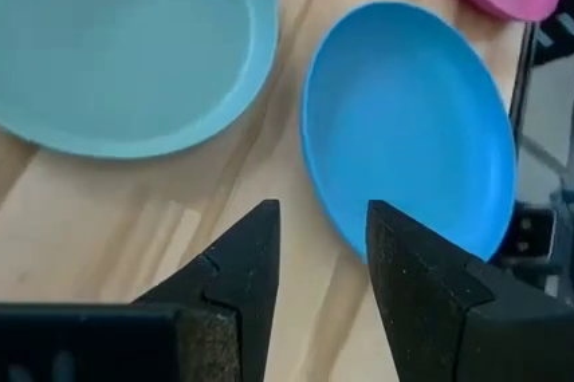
Is the teal plate at column 86, row 7 inside 30 cm of the manipulator's finger tips? Yes or no?
Answer:
Yes
